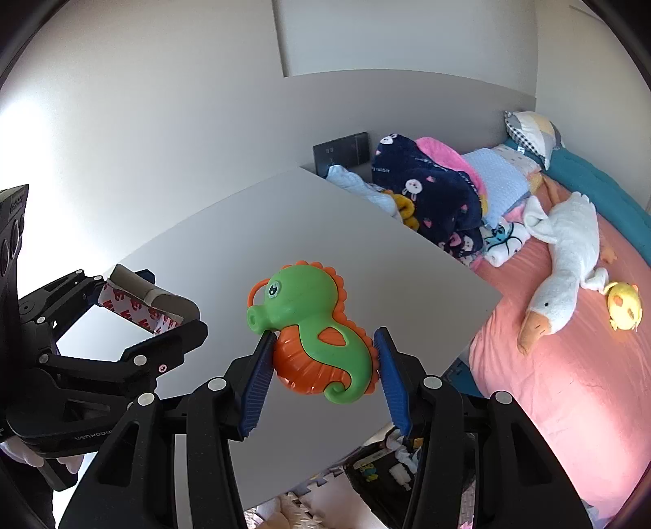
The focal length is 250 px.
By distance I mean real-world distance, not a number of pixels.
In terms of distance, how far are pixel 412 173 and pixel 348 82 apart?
0.273 m

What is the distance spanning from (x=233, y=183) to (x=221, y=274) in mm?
245

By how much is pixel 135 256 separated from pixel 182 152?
0.228 metres

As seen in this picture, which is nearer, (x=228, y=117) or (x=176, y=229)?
(x=228, y=117)

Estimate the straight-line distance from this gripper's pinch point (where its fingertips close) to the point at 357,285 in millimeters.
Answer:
175

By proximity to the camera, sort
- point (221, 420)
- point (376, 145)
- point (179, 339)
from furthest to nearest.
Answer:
point (376, 145), point (179, 339), point (221, 420)

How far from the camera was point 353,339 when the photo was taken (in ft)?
0.353

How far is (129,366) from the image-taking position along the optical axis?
82 mm

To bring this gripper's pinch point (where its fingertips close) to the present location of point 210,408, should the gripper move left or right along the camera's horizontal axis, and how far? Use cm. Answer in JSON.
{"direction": "left", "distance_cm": 3.7}

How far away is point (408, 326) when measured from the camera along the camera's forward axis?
10.07 inches

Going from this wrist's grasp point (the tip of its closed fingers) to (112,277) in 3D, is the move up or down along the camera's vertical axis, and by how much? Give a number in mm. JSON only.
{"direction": "up", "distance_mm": 34}

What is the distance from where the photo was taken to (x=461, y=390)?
2.715 ft

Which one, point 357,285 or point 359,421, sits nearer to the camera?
point 359,421

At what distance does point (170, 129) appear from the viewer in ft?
1.086

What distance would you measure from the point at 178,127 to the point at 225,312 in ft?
1.140

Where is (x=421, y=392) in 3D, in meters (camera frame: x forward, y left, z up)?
(0.074, -0.033, -0.040)

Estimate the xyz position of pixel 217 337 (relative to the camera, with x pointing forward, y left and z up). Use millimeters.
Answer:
(269, 126, -75)

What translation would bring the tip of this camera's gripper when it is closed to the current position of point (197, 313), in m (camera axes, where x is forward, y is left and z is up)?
(0.004, 0.076, 0.013)

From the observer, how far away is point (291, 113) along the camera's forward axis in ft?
1.486

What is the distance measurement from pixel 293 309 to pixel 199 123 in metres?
0.442

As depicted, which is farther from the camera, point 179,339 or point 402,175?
point 402,175

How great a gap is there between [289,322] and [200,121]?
0.445 m

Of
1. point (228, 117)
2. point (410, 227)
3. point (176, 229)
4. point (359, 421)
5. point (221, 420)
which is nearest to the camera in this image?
point (221, 420)

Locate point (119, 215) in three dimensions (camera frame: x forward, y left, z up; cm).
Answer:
(35.6, 40.0, 11.3)

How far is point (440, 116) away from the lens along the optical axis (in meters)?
0.710

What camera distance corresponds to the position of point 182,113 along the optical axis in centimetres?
32.6

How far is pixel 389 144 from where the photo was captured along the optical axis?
1.795 ft
